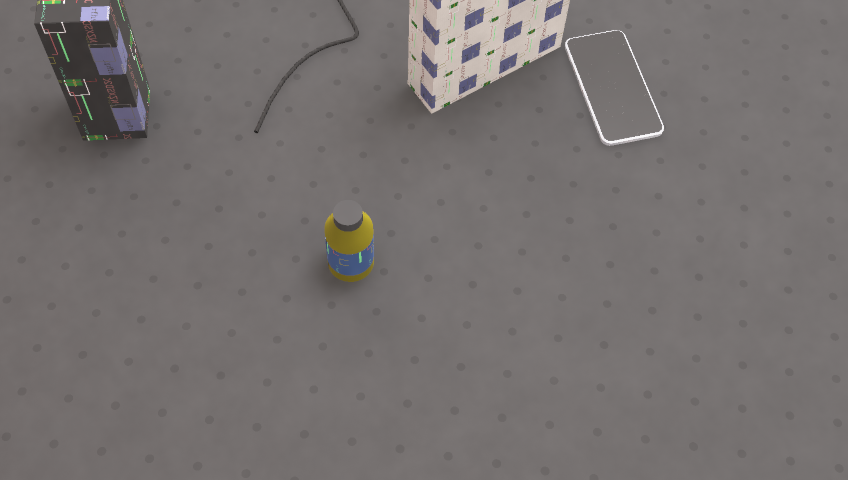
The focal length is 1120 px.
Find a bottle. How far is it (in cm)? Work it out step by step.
Pixel: (349, 242)
Edge pixels: (326, 242), (373, 238)
Size in the image = √((373 - 326)² + (242 - 238)²) = 47 px
Real size ≈ 4.8 cm
Depth = focal length · real size / size in the image = 1120 · 4.8 / 47 = 114.4 cm
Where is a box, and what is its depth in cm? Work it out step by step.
Pixel: (96, 66)
Edge pixels: (57, 79), (139, 54)
Size in the image = √((139 - 57)² + (79 - 54)²) = 86 px
Real size ≈ 9.8 cm
Depth = focal length · real size / size in the image = 1120 · 9.8 / 86 = 127.6 cm
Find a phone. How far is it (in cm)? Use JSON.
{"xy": [613, 88], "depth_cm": 134.1}
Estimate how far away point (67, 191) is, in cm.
126.1
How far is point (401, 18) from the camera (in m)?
1.40
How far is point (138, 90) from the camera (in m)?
1.26
